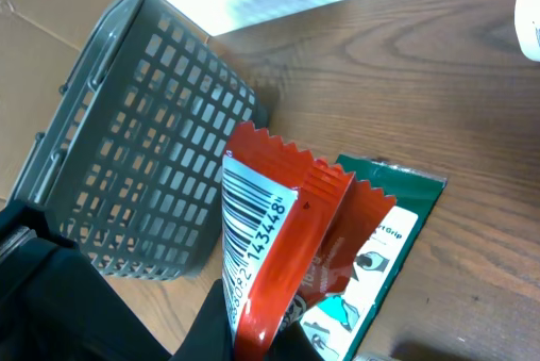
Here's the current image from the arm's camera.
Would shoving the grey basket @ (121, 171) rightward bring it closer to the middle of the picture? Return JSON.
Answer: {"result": "yes"}
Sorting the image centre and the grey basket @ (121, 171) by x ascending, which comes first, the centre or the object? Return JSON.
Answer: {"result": "the object"}
